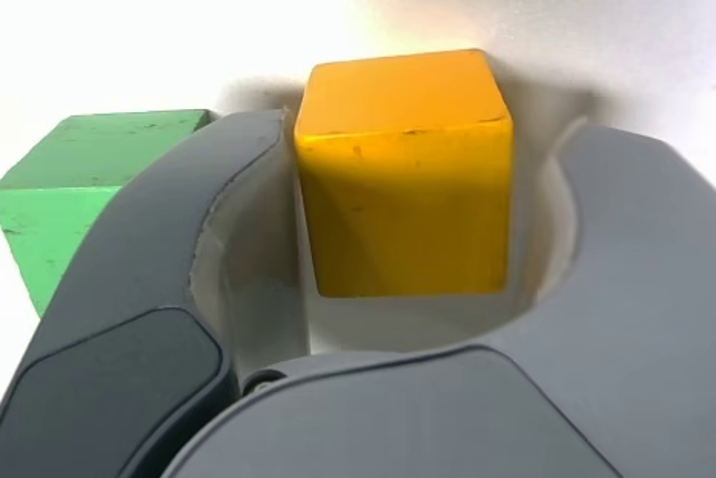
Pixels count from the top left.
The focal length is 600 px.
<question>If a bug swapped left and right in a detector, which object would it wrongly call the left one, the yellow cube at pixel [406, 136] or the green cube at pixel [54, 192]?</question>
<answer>The yellow cube.</answer>
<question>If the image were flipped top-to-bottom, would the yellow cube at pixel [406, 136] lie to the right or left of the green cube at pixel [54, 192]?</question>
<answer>Right.</answer>
